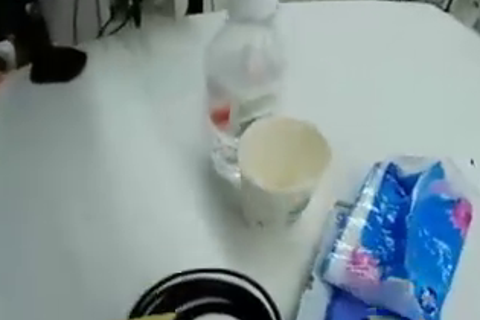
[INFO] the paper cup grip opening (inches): 2.3
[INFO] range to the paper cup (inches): 9.6
